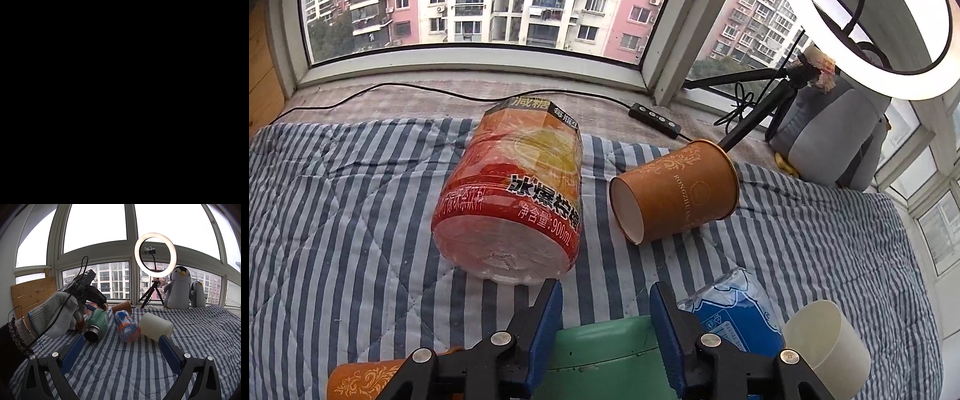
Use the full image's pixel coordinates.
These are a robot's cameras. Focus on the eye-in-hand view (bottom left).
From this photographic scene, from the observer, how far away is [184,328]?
0.307 m

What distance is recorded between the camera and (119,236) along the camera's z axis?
51.5cm

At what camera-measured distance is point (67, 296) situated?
0.620ft

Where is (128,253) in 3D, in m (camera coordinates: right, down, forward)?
(0.046, -0.364, 0.532)

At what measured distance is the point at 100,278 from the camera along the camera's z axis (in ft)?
2.267

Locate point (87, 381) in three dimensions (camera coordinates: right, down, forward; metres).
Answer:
(-0.072, 0.153, 0.141)

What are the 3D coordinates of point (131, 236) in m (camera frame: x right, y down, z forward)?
(0.069, -0.488, 0.488)

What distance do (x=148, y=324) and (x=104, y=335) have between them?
15.2cm

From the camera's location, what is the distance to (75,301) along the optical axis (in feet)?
0.658

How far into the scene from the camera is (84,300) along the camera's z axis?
24.4 cm

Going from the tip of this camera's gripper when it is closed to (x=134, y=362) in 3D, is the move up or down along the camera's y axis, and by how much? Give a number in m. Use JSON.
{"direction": "down", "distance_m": 0.094}

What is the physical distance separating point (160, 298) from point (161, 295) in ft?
0.142

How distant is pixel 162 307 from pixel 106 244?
0.587 meters

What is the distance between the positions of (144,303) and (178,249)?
46.0cm

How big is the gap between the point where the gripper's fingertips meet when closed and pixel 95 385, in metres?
0.129

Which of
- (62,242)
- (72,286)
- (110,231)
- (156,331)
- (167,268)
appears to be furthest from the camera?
(62,242)

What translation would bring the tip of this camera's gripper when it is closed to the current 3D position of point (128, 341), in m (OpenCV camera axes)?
(0.022, 0.064, 0.144)

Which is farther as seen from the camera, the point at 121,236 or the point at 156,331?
the point at 121,236

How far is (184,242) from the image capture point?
1.489ft

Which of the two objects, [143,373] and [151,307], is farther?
[151,307]

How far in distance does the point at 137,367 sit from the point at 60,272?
0.937m

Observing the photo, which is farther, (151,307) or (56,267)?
(56,267)

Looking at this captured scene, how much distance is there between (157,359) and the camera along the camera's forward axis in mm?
197

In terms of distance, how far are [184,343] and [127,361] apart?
19.0 centimetres

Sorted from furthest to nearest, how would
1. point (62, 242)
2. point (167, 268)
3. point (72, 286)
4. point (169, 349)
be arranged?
point (62, 242), point (167, 268), point (72, 286), point (169, 349)

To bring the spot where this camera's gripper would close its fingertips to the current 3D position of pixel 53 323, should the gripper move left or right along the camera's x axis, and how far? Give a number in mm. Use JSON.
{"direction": "left", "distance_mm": 136}

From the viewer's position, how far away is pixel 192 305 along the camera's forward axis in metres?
0.505
